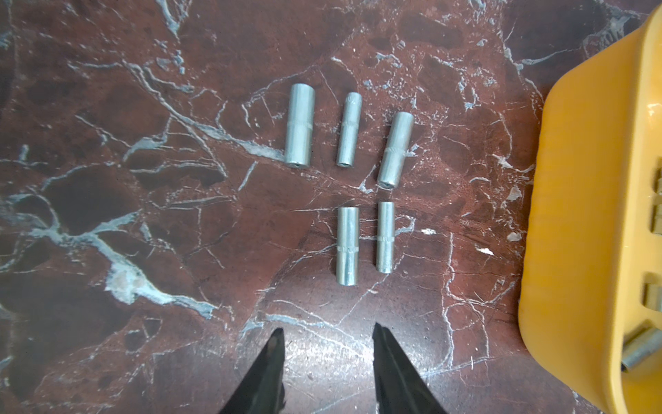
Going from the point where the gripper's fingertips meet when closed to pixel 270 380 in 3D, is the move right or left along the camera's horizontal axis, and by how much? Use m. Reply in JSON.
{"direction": "left", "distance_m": 0.018}

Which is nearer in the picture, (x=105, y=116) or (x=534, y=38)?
(x=105, y=116)

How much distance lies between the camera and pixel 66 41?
0.14 m

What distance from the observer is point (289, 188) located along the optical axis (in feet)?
0.52

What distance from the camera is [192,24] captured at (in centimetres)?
15.2

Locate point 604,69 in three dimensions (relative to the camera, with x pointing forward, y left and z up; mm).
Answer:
(144, -171, 79)

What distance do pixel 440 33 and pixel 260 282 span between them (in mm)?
217

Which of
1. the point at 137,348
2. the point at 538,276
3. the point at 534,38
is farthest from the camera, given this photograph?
the point at 534,38

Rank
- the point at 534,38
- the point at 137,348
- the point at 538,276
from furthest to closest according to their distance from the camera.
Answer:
the point at 534,38 > the point at 538,276 > the point at 137,348

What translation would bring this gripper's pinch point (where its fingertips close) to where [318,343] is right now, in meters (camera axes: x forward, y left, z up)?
(0.063, 0.008, -0.037)

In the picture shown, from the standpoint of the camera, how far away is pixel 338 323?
161 millimetres

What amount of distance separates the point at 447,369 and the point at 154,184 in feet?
0.77

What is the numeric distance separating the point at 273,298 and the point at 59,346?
0.12 meters

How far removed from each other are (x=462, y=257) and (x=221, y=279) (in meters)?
0.17

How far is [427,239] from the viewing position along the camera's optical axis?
0.17 meters

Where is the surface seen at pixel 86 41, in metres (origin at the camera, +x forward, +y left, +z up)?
(0.143, 0.151, 0.095)

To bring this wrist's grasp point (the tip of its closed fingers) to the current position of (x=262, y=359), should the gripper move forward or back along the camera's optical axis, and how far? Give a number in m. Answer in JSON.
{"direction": "back", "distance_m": 0.020}

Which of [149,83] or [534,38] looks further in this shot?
[534,38]

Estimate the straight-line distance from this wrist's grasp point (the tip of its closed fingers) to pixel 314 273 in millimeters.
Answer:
65

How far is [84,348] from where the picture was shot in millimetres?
138

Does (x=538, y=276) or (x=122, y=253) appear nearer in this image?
(x=122, y=253)

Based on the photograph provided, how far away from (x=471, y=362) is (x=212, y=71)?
26.9 cm

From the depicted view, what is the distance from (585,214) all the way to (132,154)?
28.0 centimetres

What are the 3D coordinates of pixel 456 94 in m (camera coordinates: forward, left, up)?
(0.179, -0.097, 0.081)

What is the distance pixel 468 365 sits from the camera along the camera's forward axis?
17.5 centimetres

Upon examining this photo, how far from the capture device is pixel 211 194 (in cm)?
15.1

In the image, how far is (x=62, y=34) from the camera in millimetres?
141
